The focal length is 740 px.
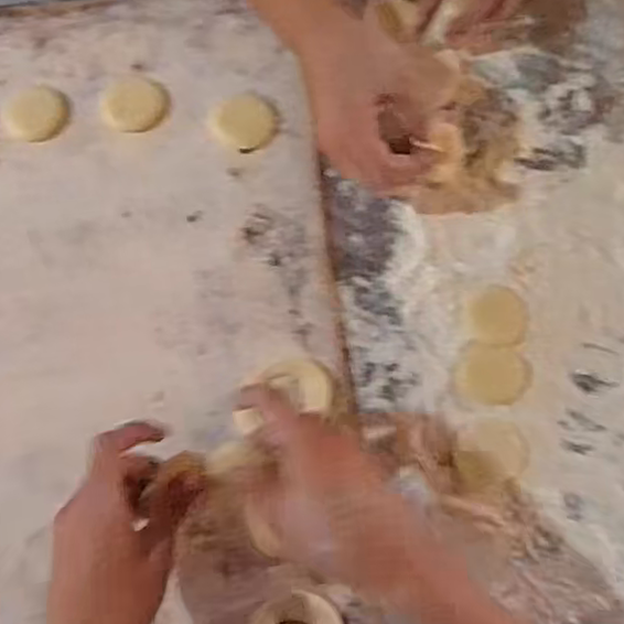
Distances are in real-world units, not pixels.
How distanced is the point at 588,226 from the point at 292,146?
25.4 cm

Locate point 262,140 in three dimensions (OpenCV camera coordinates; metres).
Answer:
(-0.042, -0.145, 0.631)

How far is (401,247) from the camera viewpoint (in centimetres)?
61.5

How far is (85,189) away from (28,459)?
0.222 meters

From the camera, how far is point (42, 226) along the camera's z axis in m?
0.604

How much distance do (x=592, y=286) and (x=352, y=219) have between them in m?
0.202

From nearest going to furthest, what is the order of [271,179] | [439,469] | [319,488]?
[319,488], [439,469], [271,179]

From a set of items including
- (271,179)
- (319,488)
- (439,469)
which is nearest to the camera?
(319,488)

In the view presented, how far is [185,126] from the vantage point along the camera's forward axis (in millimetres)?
632

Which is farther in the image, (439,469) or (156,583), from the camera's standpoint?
(439,469)

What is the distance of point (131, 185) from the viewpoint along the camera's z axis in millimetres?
619

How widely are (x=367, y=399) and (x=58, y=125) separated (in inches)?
13.67

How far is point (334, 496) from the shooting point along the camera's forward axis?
1.414 feet

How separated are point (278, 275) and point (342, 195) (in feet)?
0.296

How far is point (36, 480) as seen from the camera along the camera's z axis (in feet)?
1.844

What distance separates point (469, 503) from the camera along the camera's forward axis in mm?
561

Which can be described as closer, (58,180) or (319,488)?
(319,488)

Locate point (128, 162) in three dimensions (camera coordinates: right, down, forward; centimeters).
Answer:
(-15.4, -12.5, 62.4)

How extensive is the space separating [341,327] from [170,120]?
0.753ft

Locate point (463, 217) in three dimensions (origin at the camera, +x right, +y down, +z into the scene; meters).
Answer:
(0.126, -0.078, 0.620)

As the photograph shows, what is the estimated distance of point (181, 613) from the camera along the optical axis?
0.536 m

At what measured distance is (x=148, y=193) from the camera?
0.616 meters

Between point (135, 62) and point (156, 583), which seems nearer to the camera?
point (156, 583)
